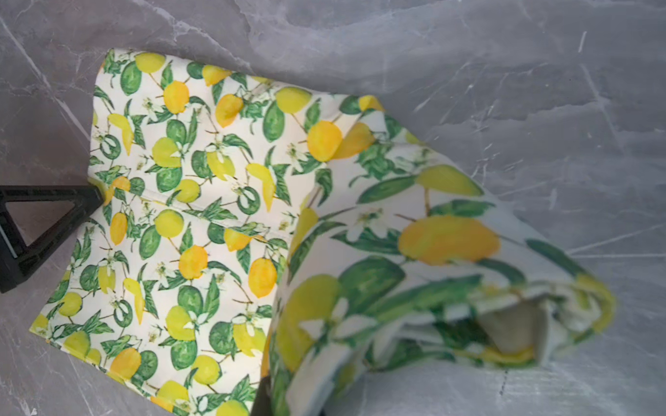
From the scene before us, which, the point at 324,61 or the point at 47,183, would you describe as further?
the point at 47,183

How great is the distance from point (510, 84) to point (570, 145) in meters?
0.045

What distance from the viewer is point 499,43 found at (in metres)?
0.211

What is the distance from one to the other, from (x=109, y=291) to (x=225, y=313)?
0.104 meters

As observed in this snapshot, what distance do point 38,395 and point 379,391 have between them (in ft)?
0.965

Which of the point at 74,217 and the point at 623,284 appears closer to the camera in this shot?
the point at 623,284

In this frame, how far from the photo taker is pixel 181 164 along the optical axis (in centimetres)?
22.9

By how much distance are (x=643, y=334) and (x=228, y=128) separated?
0.245m

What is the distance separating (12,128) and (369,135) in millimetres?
386

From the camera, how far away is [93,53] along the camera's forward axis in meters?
0.291

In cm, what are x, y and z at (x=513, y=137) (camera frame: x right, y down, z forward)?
(10.0, -3.7, 20.2)

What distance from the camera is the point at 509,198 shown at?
0.653 feet

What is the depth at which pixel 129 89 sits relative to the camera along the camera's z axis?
9.08 inches

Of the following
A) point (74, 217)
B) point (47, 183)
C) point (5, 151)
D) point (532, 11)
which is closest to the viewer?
point (532, 11)

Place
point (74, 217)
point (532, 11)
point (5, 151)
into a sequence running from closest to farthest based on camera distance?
point (532, 11) < point (74, 217) < point (5, 151)

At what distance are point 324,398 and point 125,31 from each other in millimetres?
349

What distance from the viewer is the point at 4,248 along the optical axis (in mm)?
189

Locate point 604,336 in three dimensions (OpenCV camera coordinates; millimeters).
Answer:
(130, 59, 182)

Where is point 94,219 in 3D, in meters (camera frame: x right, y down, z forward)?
(-0.199, 0.009, 0.249)

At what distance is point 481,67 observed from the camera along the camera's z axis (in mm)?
211

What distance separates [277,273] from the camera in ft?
0.691

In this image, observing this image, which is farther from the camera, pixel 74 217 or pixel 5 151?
pixel 5 151

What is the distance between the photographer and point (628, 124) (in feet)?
0.630
